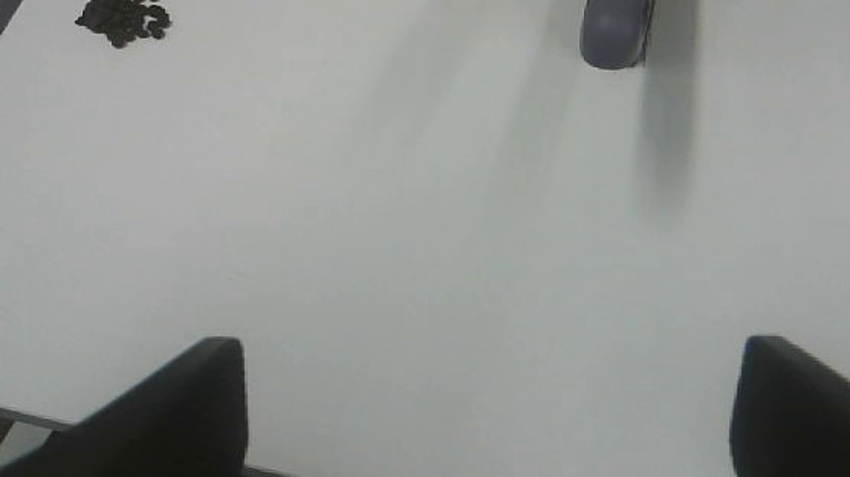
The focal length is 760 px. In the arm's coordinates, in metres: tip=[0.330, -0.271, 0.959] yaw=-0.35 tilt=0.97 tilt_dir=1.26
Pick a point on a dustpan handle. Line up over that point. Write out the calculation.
Dustpan handle: at (619, 0)
Where the gripper would land: below the image
Offset right in the image ≈ 0.054 m
Offset up in the image ≈ 0.210 m
Image right, in the arm's axes = (cos(yaw), sin(yaw)) = (cos(-0.35), sin(-0.35)) = (0.939, -0.343)
Image up, in the arm's axes = (-sin(yaw), cos(yaw)) = (0.343, 0.939)
Move = offset right · image right + offset up · image up = 0.054 · (0.939, -0.343) + 0.210 · (0.343, 0.939) = (0.123, 0.179) m
New position = tip + move = (0.330, -0.271) + (0.123, 0.179) = (0.453, -0.092) m
Distance to move = √(0.123² + 0.179²) = 0.217 m
Lined up before the move (within 0.02 m)? 0.217 ≥ 0.02, so no
